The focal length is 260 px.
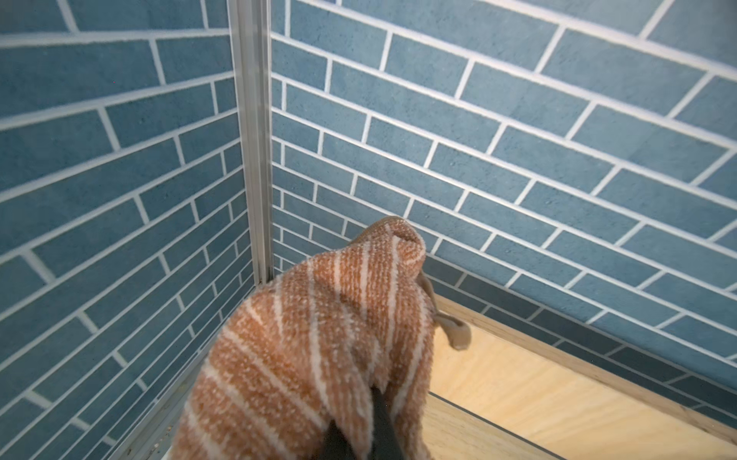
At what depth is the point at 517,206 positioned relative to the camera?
33.0 cm

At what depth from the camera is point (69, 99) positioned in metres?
0.20

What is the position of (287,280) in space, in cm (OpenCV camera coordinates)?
(-2.8, 1.4, 9.5)

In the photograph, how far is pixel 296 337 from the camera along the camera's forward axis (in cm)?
7.7

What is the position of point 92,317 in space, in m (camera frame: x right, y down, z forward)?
(-0.286, 0.077, 0.271)

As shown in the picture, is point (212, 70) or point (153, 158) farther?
point (212, 70)

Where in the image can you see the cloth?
(319,338)

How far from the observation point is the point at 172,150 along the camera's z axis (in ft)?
0.94

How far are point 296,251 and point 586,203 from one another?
47.1cm

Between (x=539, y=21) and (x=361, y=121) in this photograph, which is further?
(x=361, y=121)

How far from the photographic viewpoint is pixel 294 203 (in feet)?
1.53

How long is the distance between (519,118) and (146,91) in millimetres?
375

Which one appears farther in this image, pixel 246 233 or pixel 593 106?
pixel 246 233

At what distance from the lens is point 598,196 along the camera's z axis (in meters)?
0.29

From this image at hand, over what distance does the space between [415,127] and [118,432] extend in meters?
0.57

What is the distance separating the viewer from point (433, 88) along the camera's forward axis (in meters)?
0.29

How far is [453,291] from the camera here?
0.45 meters

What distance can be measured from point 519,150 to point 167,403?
62.4 cm
